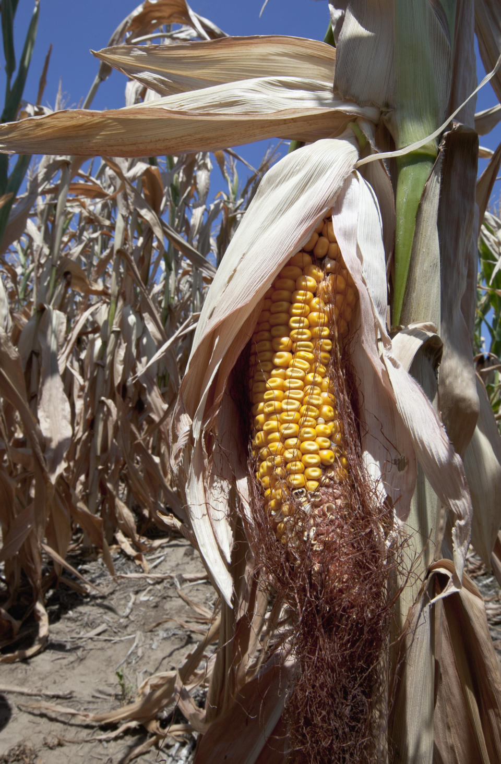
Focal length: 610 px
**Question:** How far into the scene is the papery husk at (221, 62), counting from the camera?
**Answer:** Maybe 32 cm.

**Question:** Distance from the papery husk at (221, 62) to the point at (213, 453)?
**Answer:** About 21 cm.

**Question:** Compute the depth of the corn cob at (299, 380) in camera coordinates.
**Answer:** I'd say 25 cm.

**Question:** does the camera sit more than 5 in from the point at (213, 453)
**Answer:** Yep

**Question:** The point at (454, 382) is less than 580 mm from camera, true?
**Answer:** Yep

